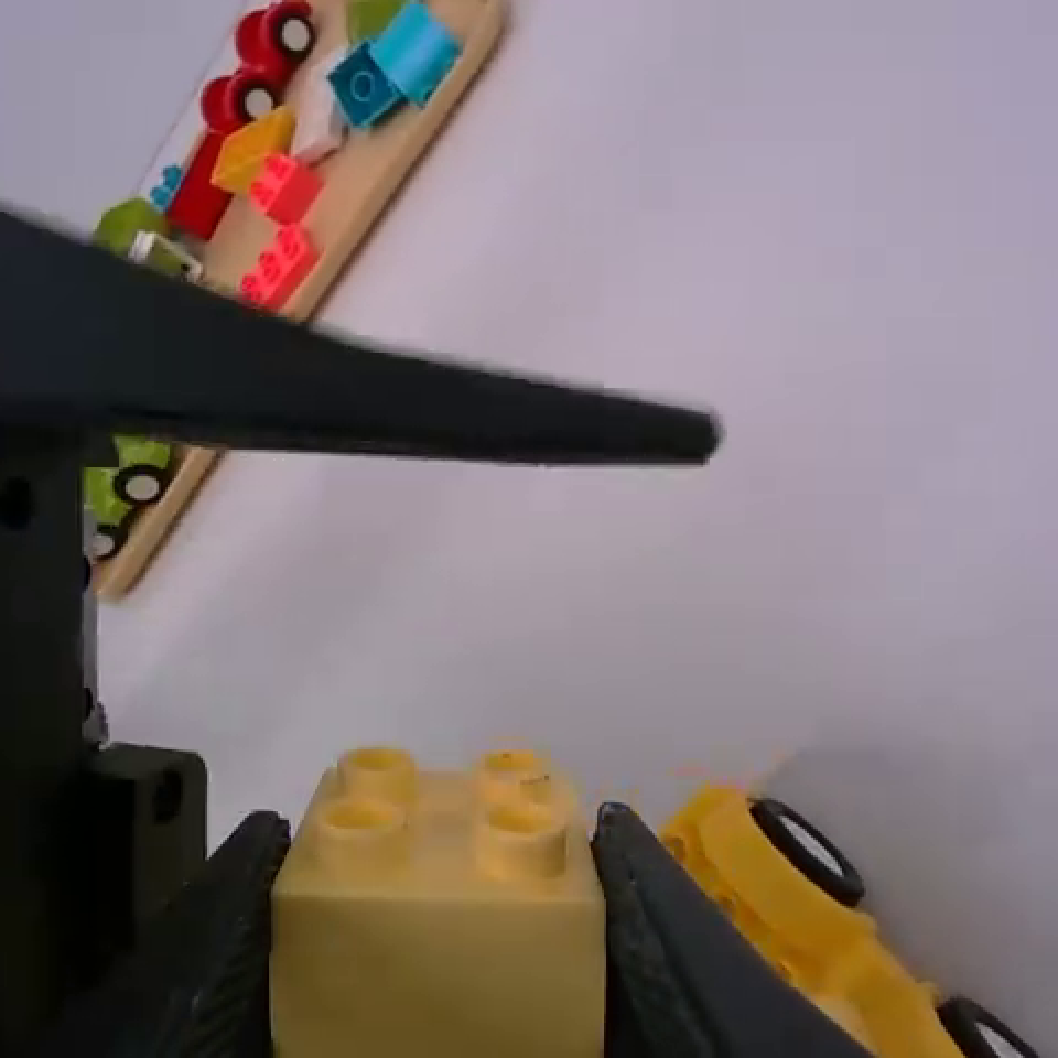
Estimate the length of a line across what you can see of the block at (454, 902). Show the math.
Physical size ≈ 3.0 cm
Endpoints: (274, 902), (602, 902)
Apparent size = 602 - 274 = 328 px
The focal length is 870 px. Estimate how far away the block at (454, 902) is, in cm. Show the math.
Depth = focal length · physical size / apparent size = 870 · 3.0 / 328 = 8.0 cm
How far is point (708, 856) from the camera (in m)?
0.177
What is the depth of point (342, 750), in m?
0.310
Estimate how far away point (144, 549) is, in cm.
46.2
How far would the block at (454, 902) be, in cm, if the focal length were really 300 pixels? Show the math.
Depth = focal length · physical size / apparent size = 300 · 3.0 / 328 = 2.7 cm
